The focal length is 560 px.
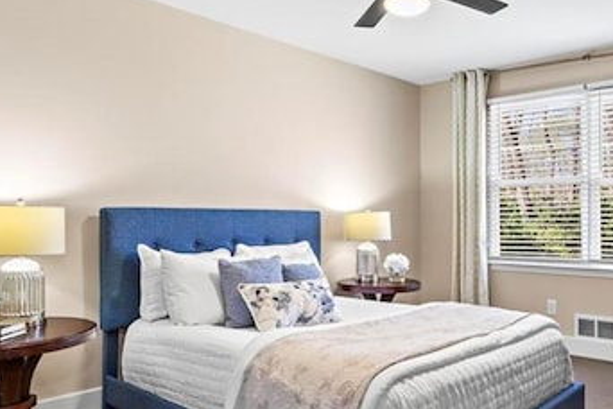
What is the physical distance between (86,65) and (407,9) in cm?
198

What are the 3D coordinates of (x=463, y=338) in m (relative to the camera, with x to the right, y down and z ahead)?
(0.73, 0.62, 2.49)

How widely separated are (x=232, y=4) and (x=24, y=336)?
2327mm

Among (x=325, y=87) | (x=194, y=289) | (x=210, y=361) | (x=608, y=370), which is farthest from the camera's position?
(x=325, y=87)

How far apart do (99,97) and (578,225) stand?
12.4ft

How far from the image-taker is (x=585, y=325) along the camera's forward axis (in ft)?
14.5

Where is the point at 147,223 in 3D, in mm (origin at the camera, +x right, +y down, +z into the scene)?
(-956, 125, 3629)

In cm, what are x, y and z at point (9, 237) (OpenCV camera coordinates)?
(-132, 16, 275)

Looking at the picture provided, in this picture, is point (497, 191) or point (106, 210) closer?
point (106, 210)

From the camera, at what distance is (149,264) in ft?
11.3

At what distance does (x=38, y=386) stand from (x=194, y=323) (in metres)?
0.95

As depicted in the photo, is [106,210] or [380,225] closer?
[106,210]

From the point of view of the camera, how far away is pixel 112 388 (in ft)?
11.2

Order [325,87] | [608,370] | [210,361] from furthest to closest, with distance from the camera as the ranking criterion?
[325,87] → [608,370] → [210,361]

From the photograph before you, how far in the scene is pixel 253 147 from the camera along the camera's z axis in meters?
4.34

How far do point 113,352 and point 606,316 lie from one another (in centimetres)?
372

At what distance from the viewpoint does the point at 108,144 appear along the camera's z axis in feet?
11.9

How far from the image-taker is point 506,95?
5011 millimetres

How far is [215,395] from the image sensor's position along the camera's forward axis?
103 inches

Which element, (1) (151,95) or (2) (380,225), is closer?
(1) (151,95)

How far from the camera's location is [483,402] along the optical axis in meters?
2.21

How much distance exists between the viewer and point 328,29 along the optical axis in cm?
419

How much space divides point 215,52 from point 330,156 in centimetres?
131
